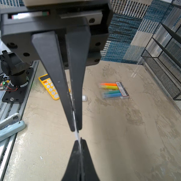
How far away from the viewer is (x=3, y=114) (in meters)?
0.321

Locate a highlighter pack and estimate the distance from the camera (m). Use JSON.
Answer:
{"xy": [114, 90], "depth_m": 0.514}

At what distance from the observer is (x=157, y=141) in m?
0.415

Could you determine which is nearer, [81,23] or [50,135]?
[81,23]

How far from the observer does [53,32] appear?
0.261ft

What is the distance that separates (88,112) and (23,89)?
11.01 inches

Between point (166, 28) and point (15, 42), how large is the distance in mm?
691

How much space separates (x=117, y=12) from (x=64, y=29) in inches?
24.71

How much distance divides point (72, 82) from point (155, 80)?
0.740 metres

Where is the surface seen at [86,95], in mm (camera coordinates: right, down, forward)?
(-22, 22, 468)

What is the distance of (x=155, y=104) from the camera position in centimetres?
54.7

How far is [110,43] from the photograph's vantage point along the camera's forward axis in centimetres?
69.4

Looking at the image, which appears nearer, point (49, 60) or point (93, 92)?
point (49, 60)

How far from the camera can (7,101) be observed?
345 millimetres

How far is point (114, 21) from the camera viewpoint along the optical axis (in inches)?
23.82

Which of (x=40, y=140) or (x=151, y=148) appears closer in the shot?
(x=40, y=140)

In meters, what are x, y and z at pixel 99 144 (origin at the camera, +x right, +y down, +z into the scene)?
(0.027, 0.170, 0.346)

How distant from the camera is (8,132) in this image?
273 millimetres
